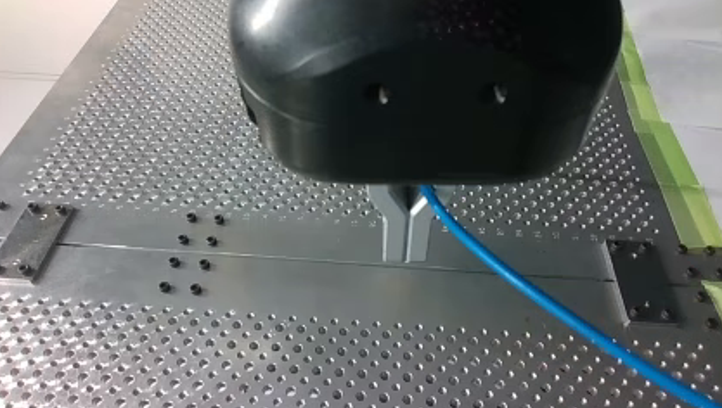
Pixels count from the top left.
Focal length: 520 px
| the spot at [660, 95] camera depth | 74.6 centimetres |
| farther from lens, the spot at [219, 192] or the spot at [4, 377] | the spot at [219, 192] |
| nearer the camera, the spot at [511, 370] or the spot at [54, 185] | the spot at [511, 370] |
| the spot at [11, 211] depth from viewpoint | 58.1 centimetres |
| the spot at [534, 248] distance from viewpoint | 55.7 centimetres |
| Euclidean distance the spot at [660, 95] to the spot at [11, 211] | 83.7 centimetres |
| Euclidean distance the spot at [534, 248] to the spot at [219, 192] | 35.5 centimetres |
